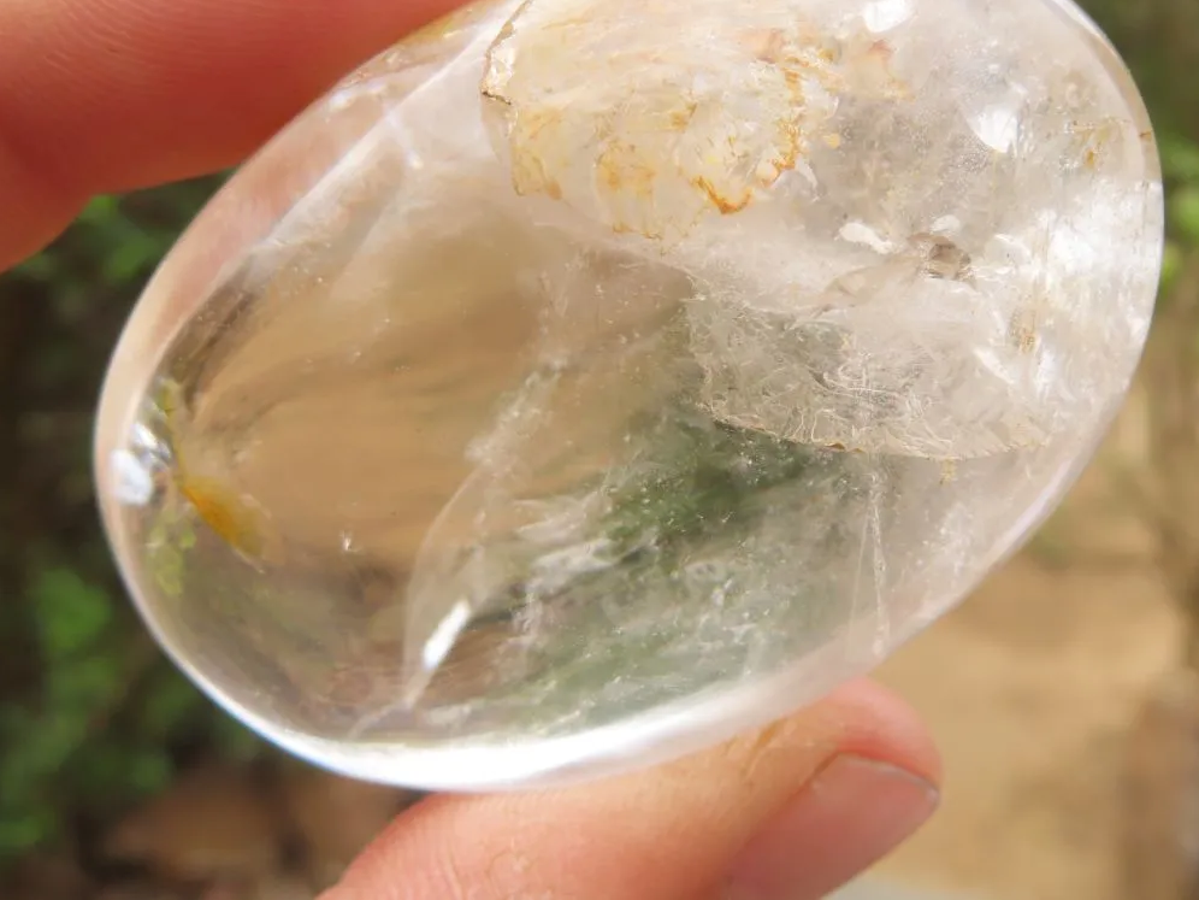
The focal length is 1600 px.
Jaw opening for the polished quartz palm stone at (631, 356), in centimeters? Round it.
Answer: 4 cm
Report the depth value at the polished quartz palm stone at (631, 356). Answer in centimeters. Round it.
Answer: 9 cm
